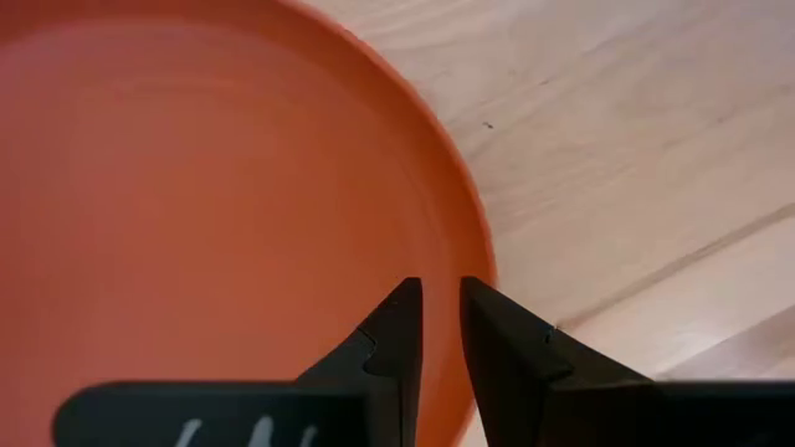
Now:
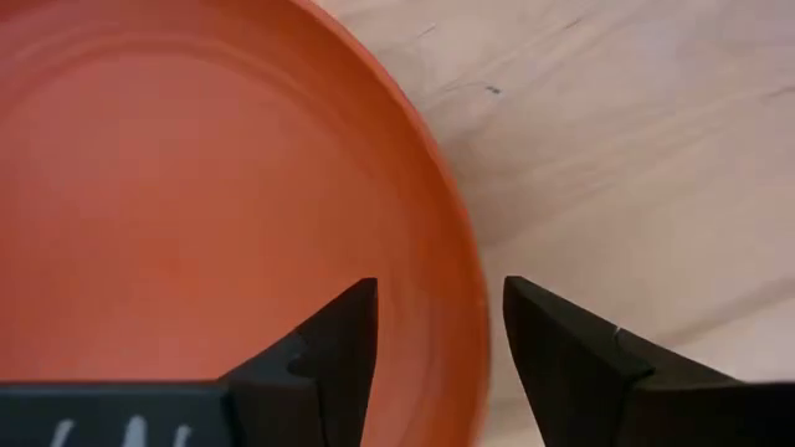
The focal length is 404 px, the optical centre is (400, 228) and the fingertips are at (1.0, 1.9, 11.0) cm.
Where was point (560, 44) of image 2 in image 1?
[538, 94]
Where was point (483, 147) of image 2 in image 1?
[478, 167]
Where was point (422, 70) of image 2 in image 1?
[437, 103]
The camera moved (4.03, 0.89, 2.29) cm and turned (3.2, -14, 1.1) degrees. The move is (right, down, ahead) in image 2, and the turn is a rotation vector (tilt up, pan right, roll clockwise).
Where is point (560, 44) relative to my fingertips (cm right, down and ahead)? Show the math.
Same point in image 1: (538, 94)
Lens distortion: small
With the camera's turn undone = (538, 94) rotated by (-3.2, 14, -1.1) degrees = (654, 100)
Disparity in x = 654 - 560 = 94 px
Pixels from centre = 654 - 400 = 254 px
Depth = (focal length * move right - pixels from centre * move ahead) / disparity = (404 * 4.03 - 254 * 2.29) / 94 = (1628.12 - 581.66) / 94 = 1046.46 / 94 = 11.1 cm
Right of the camera = (x - centre x) * depth / focal length = (560 - 400) * 11.1 / 404 = 4.4 cm
Down from the camera = (y - centre y) * depth / focal length = (44 - 228) * 11.1 / 404 = -5.1 cm
From the fingertips = (right, down, depth) - fingertips = (4.4, -5.1, 11.1) - (1.0, 1.9, 11.0) = (3.4, -7.0, 0.1) cm
Is that point where the fingertips would close? no
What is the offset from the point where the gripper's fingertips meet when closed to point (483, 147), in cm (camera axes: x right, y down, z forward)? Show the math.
Same point in image 1: (478, 167)
Lens distortion: small
With the camera's turn undone = (478, 167) rotated by (-3.2, 14, -1.1) degrees = (586, 183)
Disparity in x = 586 - 483 = 103 px
Pixels from centre = 586 - 400 = 186 px
Depth = (focal length * move right - pixels from centre * move ahead) / disparity = (404 * 4.03 - 186 * 2.29) / 103 = (1628.12 - 425.94) / 103 = 1202.18 / 103 = 11.7 cm
Right of the camera = (x - centre x) * depth / focal length = (483 - 400) * 11.7 / 404 = 2.4 cm
Down from the camera = (y - centre y) * depth / focal length = (147 - 228) * 11.7 / 404 = -2.3 cm
From the fingertips = (right, down, depth) - fingertips = (2.4, -2.3, 11.7) - (1.0, 1.9, 11.0) = (1.4, -4.2, 0.7) cm
Is that point where the fingertips would close? no
